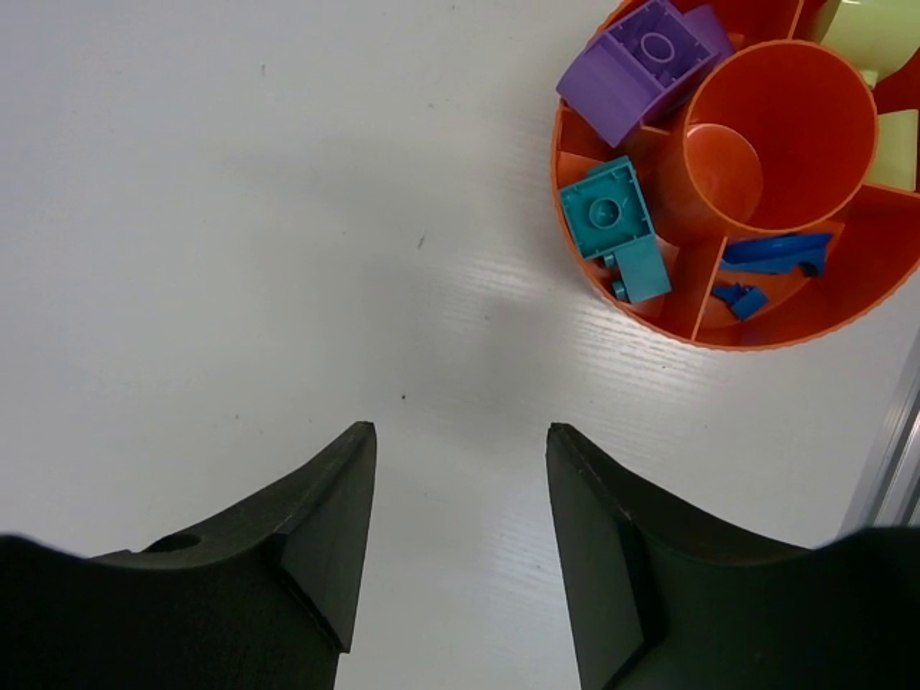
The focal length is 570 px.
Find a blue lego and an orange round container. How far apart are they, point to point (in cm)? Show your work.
Blue lego: at (778, 255), depth ≈ 25.0 cm
Orange round container: at (765, 157), depth ≈ 26.2 cm
Gap across the image ≈ 4.8 cm
Depth gap = 26.2 - 25.0 = 1.2 cm
Straight-line distance = √(gap across the image² + depth gap²) = √(4.8² + 1.2²) = 4.9 cm
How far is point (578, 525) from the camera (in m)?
0.11
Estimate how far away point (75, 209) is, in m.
0.34
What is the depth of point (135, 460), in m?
0.36
